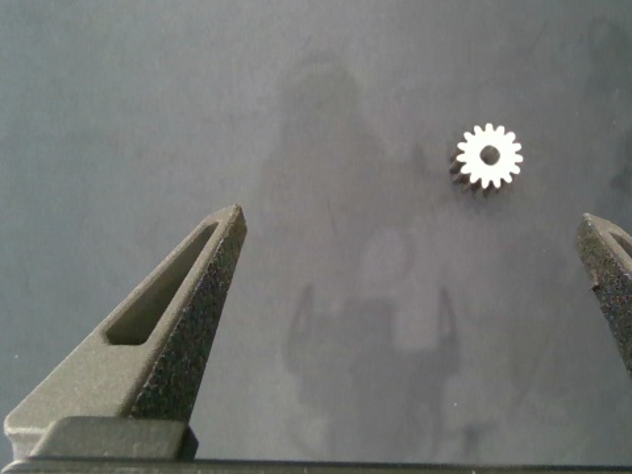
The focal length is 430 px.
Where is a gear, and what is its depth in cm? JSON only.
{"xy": [485, 166], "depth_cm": 31.9}
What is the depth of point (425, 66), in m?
0.360
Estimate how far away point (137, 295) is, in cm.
8.6
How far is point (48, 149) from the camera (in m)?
0.339
